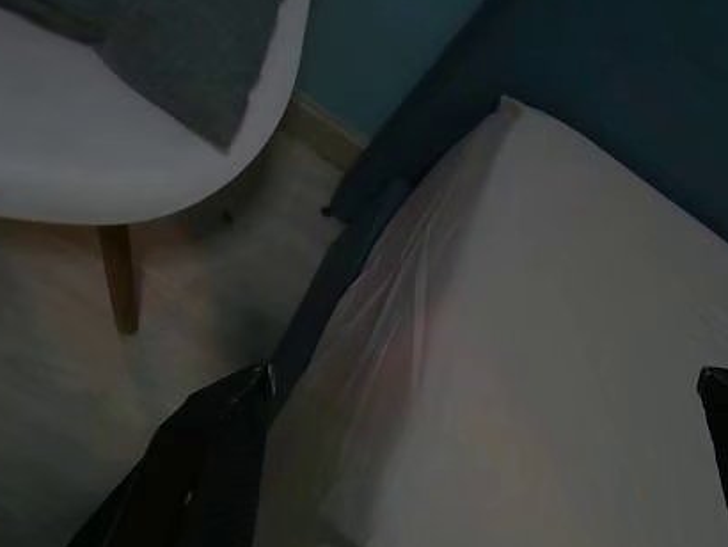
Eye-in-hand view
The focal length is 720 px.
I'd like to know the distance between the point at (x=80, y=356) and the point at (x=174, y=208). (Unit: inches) 18.1 inches.
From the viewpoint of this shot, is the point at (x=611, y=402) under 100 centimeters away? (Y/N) Y.
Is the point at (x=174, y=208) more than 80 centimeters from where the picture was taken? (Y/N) N.
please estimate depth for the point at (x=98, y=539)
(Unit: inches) 3.0 inches.
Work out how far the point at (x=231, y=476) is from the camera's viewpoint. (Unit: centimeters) 9.2 centimeters.
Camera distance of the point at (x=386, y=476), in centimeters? 42.1 centimeters.
